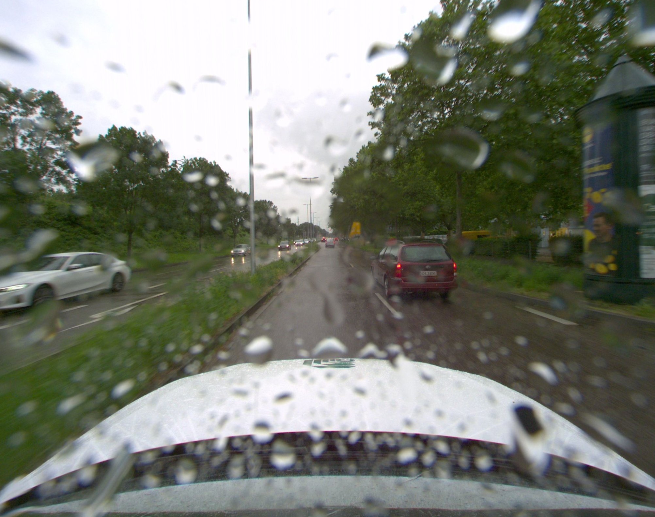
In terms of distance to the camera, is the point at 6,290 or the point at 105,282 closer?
the point at 6,290

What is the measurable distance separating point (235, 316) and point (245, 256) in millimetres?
34012

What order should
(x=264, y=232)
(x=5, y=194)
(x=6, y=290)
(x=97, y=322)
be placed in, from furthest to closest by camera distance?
(x=264, y=232) > (x=5, y=194) > (x=6, y=290) > (x=97, y=322)

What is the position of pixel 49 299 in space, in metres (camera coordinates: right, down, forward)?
(-7.39, 1.05, 8.40)

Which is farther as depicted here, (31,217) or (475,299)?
(31,217)

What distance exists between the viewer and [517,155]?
1393cm

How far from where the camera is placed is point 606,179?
6775 millimetres

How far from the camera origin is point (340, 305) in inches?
288

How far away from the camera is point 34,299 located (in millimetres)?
8138

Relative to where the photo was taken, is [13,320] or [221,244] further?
[221,244]

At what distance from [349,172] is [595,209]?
76.5ft

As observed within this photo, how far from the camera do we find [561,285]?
8.65 m

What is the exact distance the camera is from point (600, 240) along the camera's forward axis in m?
6.98

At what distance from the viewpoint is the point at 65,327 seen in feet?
28.6

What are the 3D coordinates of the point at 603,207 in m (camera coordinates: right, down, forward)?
(5.98, -1.11, 6.86)

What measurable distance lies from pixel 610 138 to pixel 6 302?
14636 mm

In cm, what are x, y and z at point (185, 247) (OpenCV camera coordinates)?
(-1959, -155, 4340)

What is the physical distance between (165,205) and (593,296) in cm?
2678

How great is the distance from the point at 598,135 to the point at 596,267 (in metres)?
2.87

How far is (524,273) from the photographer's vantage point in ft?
29.8

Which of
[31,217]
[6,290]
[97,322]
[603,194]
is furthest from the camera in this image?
[31,217]

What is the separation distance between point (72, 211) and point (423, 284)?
36.4 metres

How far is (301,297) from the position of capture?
8.49 m
